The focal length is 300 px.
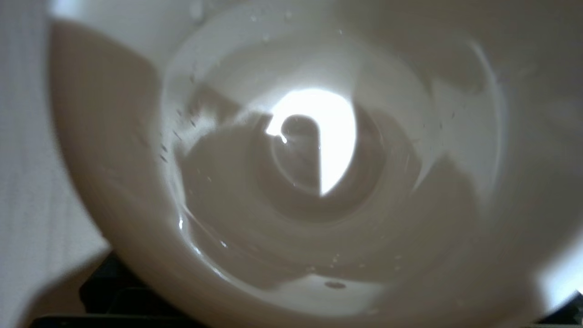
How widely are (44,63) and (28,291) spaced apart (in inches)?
4.50

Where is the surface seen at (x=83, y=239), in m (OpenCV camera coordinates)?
(-0.099, 0.034, 0.141)

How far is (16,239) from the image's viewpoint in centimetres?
14.0

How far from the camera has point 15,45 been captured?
157 millimetres

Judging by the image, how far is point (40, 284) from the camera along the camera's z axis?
0.138m

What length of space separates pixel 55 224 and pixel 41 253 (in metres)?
0.014

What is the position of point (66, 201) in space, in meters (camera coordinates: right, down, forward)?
(-0.110, 0.016, 0.144)

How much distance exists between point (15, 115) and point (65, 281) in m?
0.089

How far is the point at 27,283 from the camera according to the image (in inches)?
5.42

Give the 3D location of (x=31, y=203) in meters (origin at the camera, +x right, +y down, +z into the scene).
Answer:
(-0.126, 0.017, 0.144)

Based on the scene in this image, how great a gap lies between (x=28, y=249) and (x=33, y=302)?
2.4 centimetres

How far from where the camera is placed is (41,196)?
0.144 metres

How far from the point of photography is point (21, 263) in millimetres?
139

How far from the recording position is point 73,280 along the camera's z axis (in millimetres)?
138

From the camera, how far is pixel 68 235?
141 millimetres

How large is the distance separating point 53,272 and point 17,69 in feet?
0.353

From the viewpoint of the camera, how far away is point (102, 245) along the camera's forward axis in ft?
0.459
